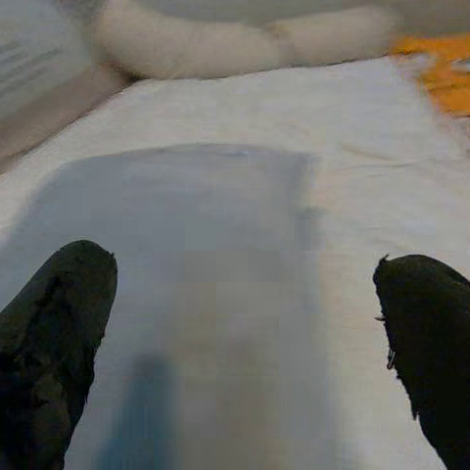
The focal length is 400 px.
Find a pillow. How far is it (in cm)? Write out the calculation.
Position in the image: (154, 44)
Opposite edges: (97, 38), (387, 45)
Apparent size = sqrt((387 - 97)^2 + (45 - 38)^2) = 290 px
Actual size ≈ 70.0 cm
Depth = focal length * actual size / apparent size = 400 * 70.0 / 290 = 96.6 cm
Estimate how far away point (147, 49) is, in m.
0.990
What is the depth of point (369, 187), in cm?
49.2
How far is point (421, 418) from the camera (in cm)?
8.1
